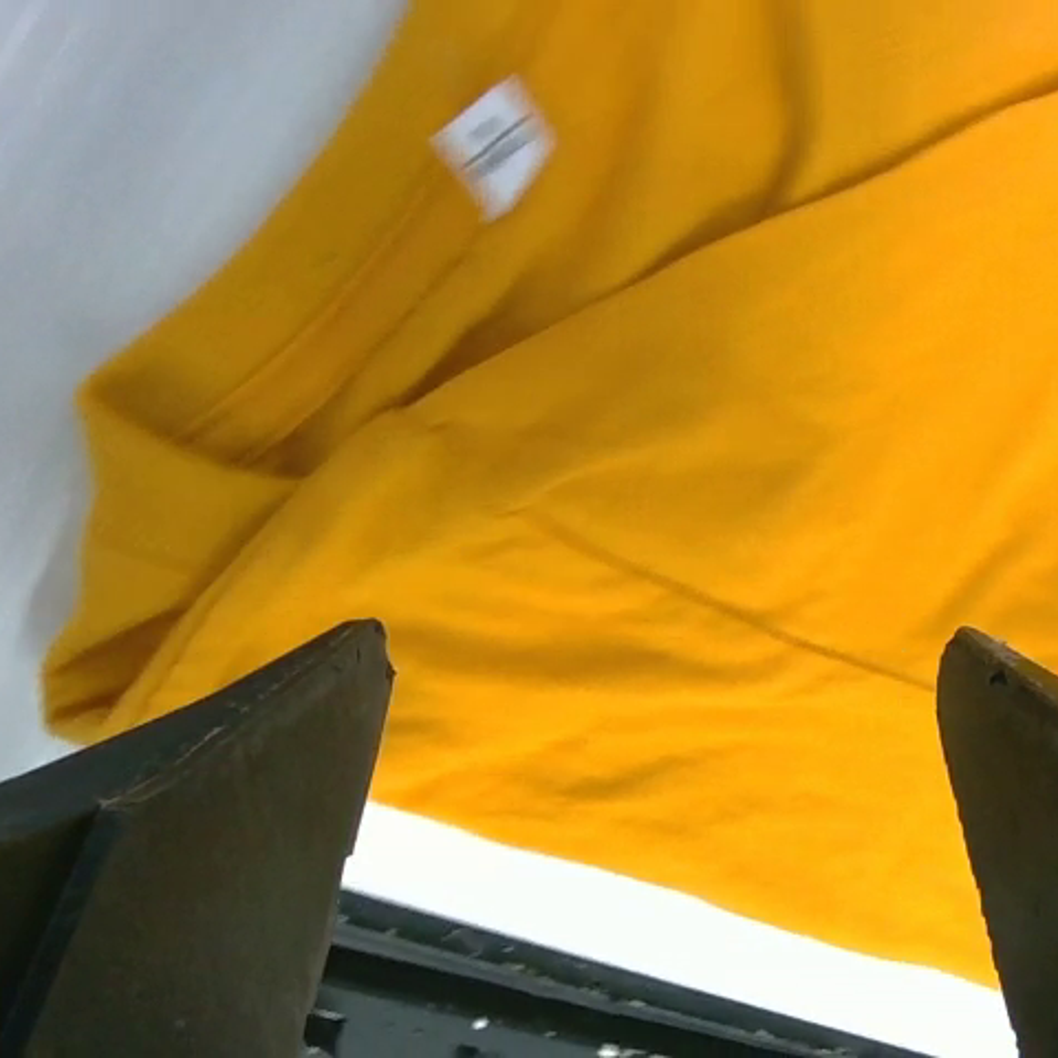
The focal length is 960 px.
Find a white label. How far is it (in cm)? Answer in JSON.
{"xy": [492, 144], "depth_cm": 16.1}
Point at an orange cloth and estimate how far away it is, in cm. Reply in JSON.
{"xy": [849, 397], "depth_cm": 20.6}
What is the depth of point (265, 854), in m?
0.106
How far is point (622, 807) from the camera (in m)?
0.234
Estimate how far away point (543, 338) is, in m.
0.175
